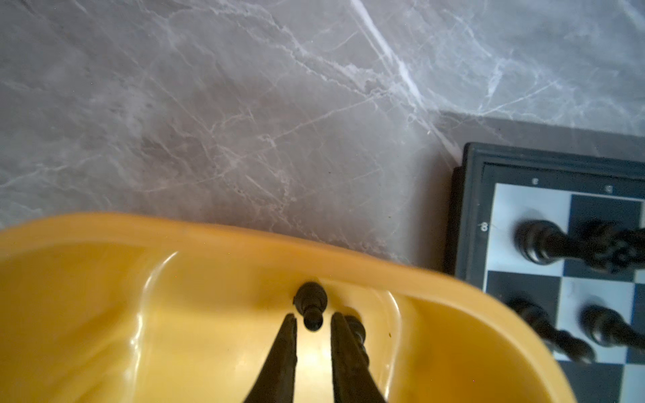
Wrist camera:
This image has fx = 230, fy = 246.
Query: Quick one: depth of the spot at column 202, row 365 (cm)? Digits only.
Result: 11.1
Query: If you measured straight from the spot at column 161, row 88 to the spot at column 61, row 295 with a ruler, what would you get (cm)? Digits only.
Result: 8.7
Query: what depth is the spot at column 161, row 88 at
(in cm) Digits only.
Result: 10.9
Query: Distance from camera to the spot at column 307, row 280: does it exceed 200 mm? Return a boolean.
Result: False
